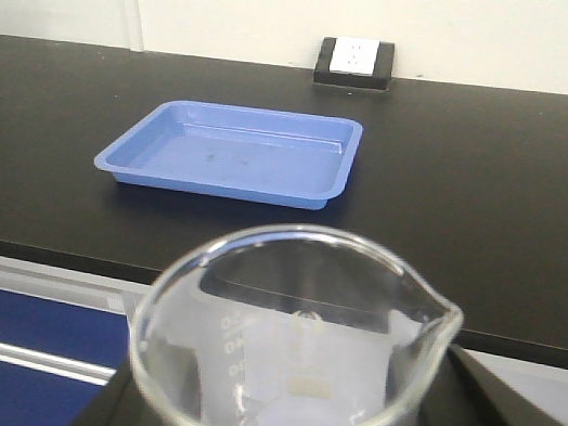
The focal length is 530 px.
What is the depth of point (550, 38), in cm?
100.7
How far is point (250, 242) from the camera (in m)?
0.12
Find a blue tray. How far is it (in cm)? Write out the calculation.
Pixel: (223, 151)
Opposite edges: (117, 139), (350, 166)
Size in the image = √((350 - 117)² + (166 - 139)²) = 235 px
Actual size ≈ 32.4 cm
Distance from the camera = focal length × actual size / size in the image = 530 × 32.4 / 235 = 73.1 cm
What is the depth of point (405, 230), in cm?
63.9
